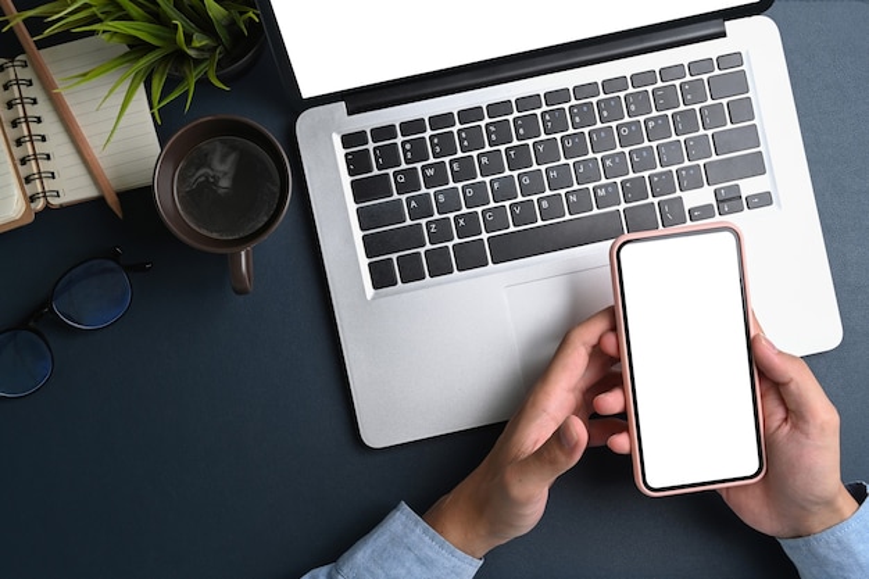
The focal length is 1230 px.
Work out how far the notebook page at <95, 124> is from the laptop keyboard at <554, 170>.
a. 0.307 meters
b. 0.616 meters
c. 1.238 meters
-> a
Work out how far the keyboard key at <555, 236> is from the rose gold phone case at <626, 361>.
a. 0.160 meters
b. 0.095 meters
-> b
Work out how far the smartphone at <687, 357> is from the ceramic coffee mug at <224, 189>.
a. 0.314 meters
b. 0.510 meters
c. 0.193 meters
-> a
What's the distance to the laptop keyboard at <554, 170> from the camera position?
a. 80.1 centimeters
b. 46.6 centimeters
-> a
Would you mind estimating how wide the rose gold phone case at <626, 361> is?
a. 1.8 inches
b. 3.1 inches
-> b
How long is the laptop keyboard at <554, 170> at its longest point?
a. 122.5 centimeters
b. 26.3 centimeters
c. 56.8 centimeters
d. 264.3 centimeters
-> b
